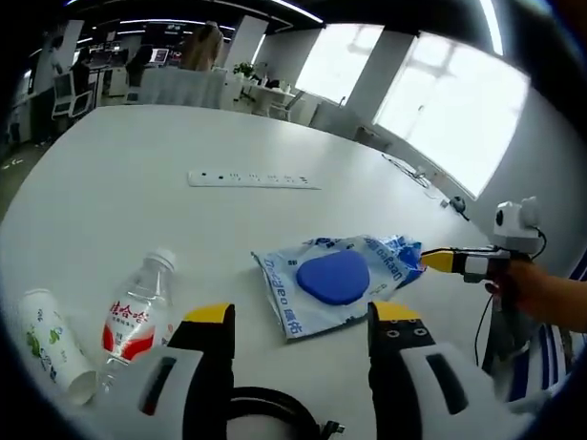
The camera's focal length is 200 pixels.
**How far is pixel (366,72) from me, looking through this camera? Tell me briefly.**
Estimated at 234 centimeters.

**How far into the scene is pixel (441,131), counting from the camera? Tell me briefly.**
Around 170 centimeters.

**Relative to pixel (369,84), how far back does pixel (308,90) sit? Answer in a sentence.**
The gap is 117 centimeters.

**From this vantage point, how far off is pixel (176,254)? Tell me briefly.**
Approximately 21 centimeters.

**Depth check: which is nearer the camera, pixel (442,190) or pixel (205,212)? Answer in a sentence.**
Pixel (205,212) is in front.

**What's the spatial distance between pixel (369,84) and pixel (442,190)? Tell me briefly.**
Looks like 187 centimeters.

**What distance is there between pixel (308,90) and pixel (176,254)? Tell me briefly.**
Around 431 centimeters.

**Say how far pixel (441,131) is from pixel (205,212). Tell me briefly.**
About 254 centimeters apart.

